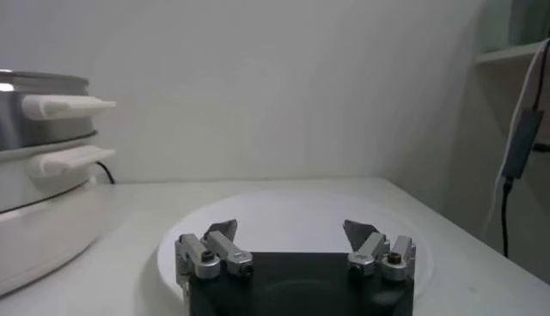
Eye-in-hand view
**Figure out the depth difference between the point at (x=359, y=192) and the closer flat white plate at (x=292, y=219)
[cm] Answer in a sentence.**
Along the optical axis, the point at (x=359, y=192) is offset behind the flat white plate at (x=292, y=219) by 14.0 cm.

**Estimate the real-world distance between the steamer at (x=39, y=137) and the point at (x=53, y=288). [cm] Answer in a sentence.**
The distance separating the steamer at (x=39, y=137) and the point at (x=53, y=288) is roughly 16.1 cm.

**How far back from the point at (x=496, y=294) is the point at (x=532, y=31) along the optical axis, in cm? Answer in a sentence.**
Compared with the point at (x=496, y=294), the point at (x=532, y=31) is farther from the lens by 31.1 cm.

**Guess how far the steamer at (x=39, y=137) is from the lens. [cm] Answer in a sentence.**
Seen from the camera, the steamer at (x=39, y=137) lies at a depth of 28.9 cm.

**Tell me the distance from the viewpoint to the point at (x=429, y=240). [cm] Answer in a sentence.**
The camera is separated from the point at (x=429, y=240) by 39.0 cm.

